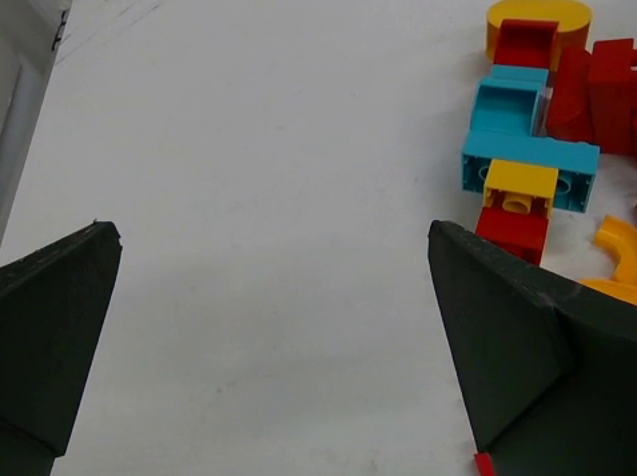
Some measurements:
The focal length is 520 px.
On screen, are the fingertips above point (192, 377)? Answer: Yes.
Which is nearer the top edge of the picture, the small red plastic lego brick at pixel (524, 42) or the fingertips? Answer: The small red plastic lego brick at pixel (524, 42) is nearer the top of the picture than the fingertips.
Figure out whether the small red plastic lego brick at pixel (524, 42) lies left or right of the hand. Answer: Looks like right.
